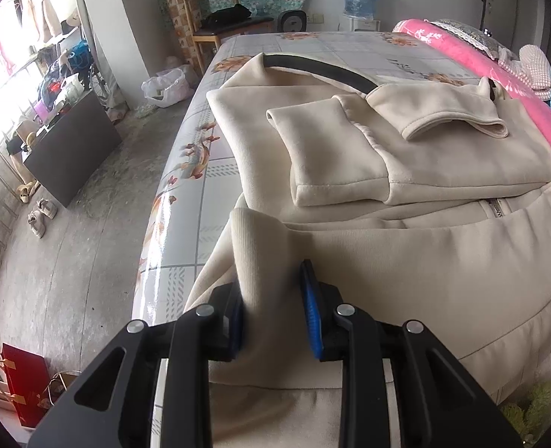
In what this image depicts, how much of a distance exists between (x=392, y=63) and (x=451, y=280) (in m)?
0.398

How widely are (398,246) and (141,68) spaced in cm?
170.9

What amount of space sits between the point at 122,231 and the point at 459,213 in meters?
0.988

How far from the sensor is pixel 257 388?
9.3 centimetres

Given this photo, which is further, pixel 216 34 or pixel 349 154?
pixel 216 34

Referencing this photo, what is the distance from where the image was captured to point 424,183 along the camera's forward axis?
129 millimetres

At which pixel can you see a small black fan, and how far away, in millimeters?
[292, 20], 1145 millimeters

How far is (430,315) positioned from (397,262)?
0.123 ft

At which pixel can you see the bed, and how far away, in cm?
[214, 167], 19.1 cm

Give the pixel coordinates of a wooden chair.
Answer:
(224, 28)

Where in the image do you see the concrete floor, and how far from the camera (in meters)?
[85,235], 0.796 meters

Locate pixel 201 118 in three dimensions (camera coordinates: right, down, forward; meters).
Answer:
(-0.087, -0.121, 0.239)

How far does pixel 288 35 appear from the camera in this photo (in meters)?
0.440

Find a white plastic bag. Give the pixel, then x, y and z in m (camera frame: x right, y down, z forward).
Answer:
(167, 86), at (-0.689, -0.862, 1.150)

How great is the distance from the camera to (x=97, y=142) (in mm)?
963

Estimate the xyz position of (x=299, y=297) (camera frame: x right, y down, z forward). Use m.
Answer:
(0.012, 0.037, 0.111)

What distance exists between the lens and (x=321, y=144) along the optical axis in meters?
0.154

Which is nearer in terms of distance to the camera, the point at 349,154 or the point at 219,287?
the point at 219,287

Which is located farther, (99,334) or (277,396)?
(99,334)

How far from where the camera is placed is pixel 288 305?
0.109 metres

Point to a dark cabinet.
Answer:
[74,145]

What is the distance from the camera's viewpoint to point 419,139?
169 mm

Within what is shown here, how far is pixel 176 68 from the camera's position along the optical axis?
119.9 cm
